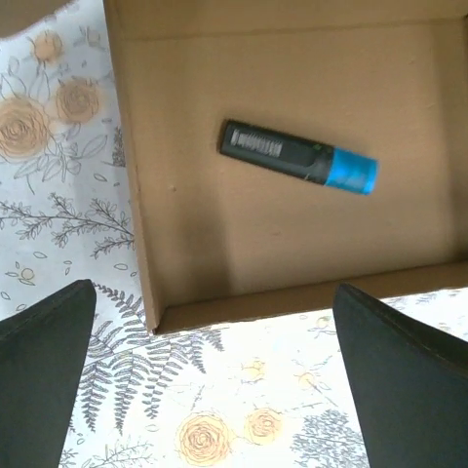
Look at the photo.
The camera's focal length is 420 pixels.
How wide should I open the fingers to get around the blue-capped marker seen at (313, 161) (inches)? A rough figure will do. Roughly 1 in.
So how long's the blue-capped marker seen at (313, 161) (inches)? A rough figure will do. Roughly 4 in.
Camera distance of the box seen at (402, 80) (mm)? Roughly 300 mm.
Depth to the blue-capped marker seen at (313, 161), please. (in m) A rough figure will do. Roughly 0.27 m.
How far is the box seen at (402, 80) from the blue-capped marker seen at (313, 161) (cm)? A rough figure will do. Roughly 10 cm.
